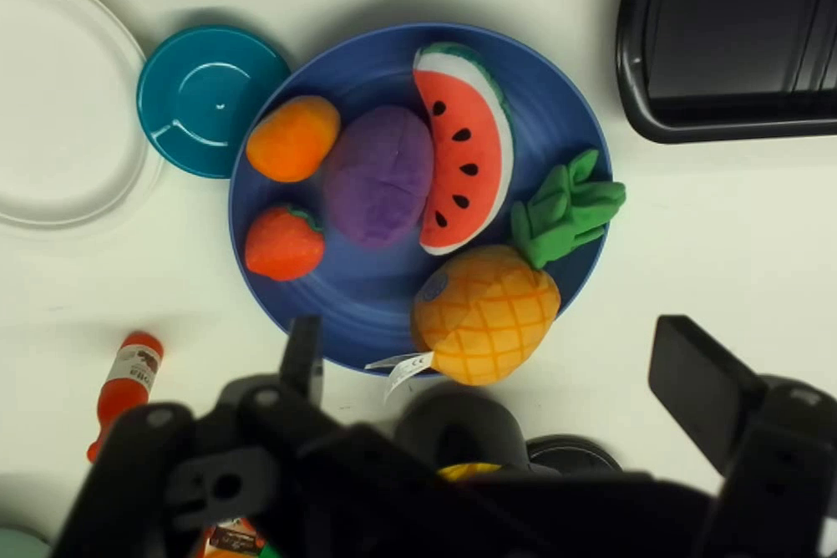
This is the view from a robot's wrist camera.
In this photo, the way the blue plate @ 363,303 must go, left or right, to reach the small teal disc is left.
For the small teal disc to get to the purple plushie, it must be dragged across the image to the right.
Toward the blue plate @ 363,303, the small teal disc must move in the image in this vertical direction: down.
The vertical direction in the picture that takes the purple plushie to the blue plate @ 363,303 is down.
